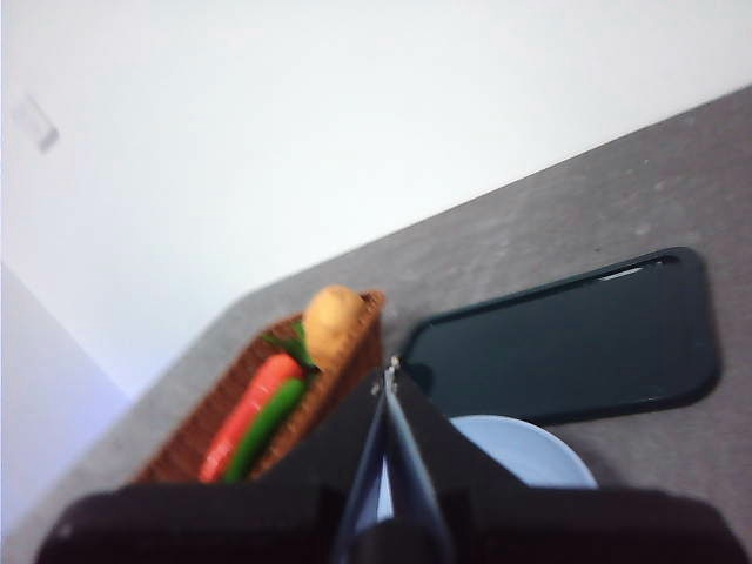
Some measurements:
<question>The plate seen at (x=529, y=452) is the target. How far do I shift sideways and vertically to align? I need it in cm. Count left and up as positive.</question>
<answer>[-8.4, -13.6]</answer>
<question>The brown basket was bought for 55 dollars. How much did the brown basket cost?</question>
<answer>55 dollars</answer>
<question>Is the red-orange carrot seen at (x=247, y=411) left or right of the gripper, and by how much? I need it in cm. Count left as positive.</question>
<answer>13.3</answer>
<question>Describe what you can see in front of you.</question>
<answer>My gripper is at the bottom of the view, above a grey surface. On the left is a brown basket holding a long red item, a long green item and a rounded yellowish one. A dark rectangular tray lies to the right, with a pale round dish partly hidden behind my gripper.</answer>
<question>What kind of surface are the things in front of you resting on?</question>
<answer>A grey tabletop</answer>
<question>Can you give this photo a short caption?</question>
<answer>A gripper reaches over a table holding a basket of produce, a dark tray and a pale round dish.</answer>
